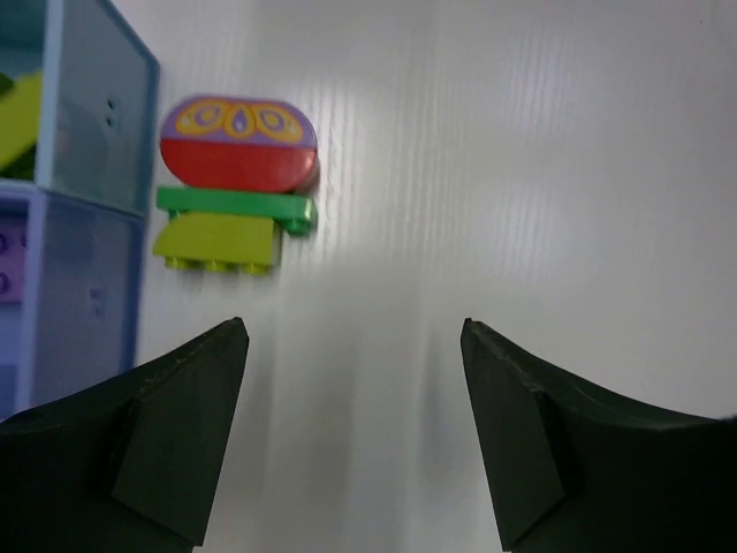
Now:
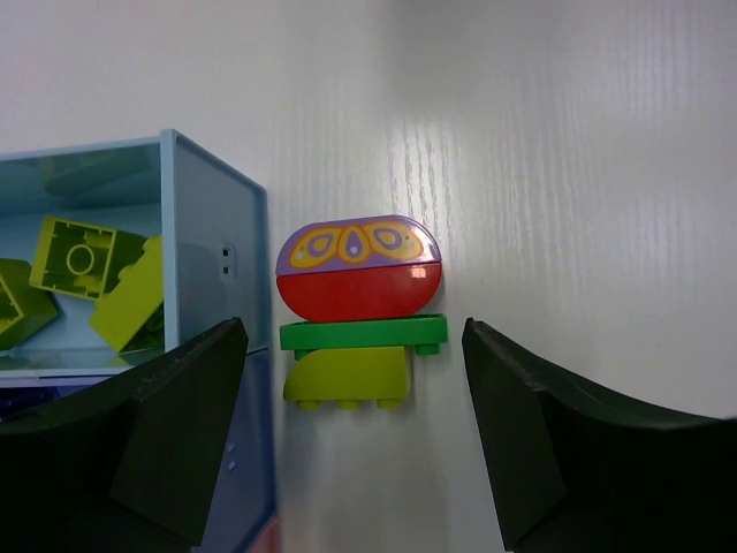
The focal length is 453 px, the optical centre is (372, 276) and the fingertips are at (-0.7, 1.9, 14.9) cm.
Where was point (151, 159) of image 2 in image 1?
[31, 2]
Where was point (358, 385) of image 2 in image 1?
[227, 247]
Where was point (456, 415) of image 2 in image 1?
[312, 287]
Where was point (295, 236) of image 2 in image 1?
[184, 104]
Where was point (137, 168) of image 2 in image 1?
[10, 8]
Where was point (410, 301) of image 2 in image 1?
[284, 179]
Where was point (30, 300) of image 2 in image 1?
out of view
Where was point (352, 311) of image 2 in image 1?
[230, 181]
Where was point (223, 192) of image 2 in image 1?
[116, 45]
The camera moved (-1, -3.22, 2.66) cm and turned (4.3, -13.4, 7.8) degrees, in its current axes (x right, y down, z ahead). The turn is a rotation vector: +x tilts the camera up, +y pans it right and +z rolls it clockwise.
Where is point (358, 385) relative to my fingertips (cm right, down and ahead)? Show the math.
Same point in image 1: (227, 247)
Lens distortion: small
With the camera's turn undone = (227, 247) rotated by (-4.3, 13.4, -7.8) degrees = (337, 294)
Disparity in y = 294 − 385 = -91 px
Pixels from centre = 294 − 276 = 18 px
Depth = (focal length × move down − pixels from centre × move ahead) / disparity = (453 × (-3.22) − 18 × 2.66) / (-91) = (-1458.66 − 47.88) / (-91) = -1506.54 / (-91) = 16.6 cm
Right of the camera = (x − centre x) × depth / focal length = (358 − 372) × 16.6 / 453 = -0.5 cm
Down from the camera = (y − centre y) × depth / focal length = (385 − 276) × 16.6 / 453 = 4.0 cm
Offset = (right, down, depth) − fingertips = (-0.5, 4.0, 16.6) − (-0.7, 1.9, 14.9) = (0.2, 2.1, 1.7) cm
Between the fingers? no
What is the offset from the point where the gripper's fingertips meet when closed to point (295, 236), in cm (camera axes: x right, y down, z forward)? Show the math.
Same point in image 1: (184, 104)
Lens distortion: small
With the camera's turn undone = (184, 104) rotated by (-4.3, 13.4, -7.8) degrees = (285, 170)
Disparity in y = 170 − 236 = -66 px
Pixels from centre = 170 − 276 = -106 px
Depth = (focal length × move down − pixels from centre × move ahead) / disparity = (453 × (-3.22) − (-106) × 2.66) / (-66) = (-1458.66 − (-281.96)) / (-66) = -1176.7 / (-66) = 17.8 cm
Right of the camera = (x − centre x) × depth / focal length = (295 − 372) × 17.8 / 453 = -3.0 cm
Down from the camera = (y − centre y) × depth / focal length = (236 − 276) × 17.8 / 453 = -1.6 cm
Offset = (right, down, depth) − fingertips = (-3.0, -1.6, 17.8) − (-0.7, 1.9, 14.9) = (-2.3, -3.5, 2.9) cm
Between the fingers? no
